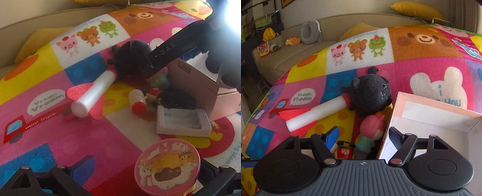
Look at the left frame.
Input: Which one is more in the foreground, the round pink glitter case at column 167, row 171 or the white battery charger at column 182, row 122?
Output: The round pink glitter case.
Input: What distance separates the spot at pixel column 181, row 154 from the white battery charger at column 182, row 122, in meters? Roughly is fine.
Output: 0.11 m.
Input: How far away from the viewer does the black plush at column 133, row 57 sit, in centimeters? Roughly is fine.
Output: 32 cm.
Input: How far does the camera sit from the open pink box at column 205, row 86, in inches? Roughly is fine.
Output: 9 in.
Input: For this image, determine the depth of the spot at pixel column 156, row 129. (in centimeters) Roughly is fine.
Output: 21 cm.
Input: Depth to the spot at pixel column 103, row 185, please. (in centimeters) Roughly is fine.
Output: 15 cm.
